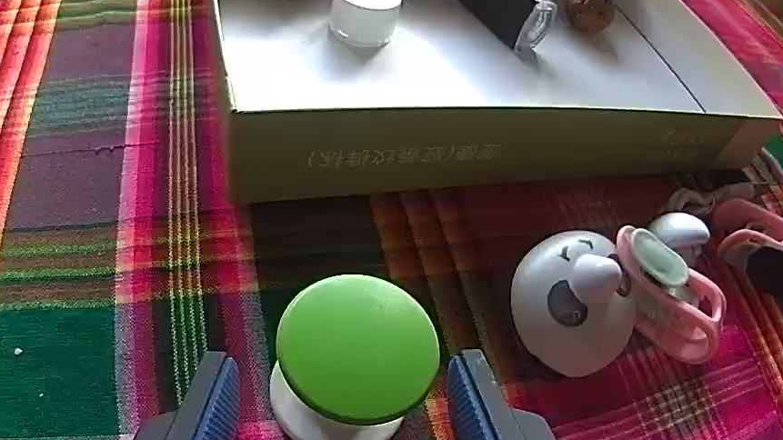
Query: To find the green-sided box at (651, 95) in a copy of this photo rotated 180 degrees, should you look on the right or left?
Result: Left
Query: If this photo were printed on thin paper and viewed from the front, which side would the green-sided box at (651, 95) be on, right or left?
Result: Right
